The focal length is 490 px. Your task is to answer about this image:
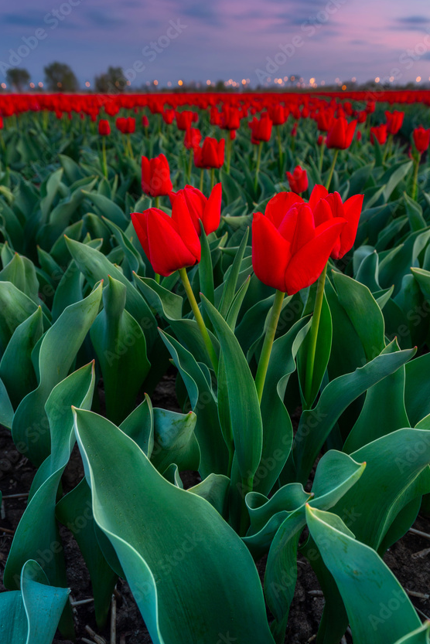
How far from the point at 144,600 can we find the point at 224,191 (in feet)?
7.92

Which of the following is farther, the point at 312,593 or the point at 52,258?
the point at 52,258

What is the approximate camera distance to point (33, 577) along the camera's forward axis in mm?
789

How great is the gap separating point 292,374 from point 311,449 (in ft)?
1.05

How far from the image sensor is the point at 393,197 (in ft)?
9.58

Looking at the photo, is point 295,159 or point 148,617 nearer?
point 148,617

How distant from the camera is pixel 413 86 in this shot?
30.6 meters

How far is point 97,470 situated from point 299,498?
1.08 feet

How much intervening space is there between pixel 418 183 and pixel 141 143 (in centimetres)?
294

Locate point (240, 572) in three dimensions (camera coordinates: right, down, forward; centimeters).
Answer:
(4, 37, 73)

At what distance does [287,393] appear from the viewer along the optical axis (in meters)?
1.48

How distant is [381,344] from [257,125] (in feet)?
6.55

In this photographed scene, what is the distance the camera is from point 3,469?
5.24ft

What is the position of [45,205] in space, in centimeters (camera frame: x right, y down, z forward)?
(-86, -59, 250)

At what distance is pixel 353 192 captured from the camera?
278 centimetres

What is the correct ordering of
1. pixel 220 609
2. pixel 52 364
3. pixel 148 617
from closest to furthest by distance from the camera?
pixel 148 617 → pixel 220 609 → pixel 52 364

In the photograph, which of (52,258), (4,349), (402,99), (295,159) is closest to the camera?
(4,349)

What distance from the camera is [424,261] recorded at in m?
1.71

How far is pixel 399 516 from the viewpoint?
3.42 feet

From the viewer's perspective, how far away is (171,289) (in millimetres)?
1752

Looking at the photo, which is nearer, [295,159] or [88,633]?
[88,633]

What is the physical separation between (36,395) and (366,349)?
2.64ft

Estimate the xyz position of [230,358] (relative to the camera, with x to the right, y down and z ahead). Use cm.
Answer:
(3, 6, 87)
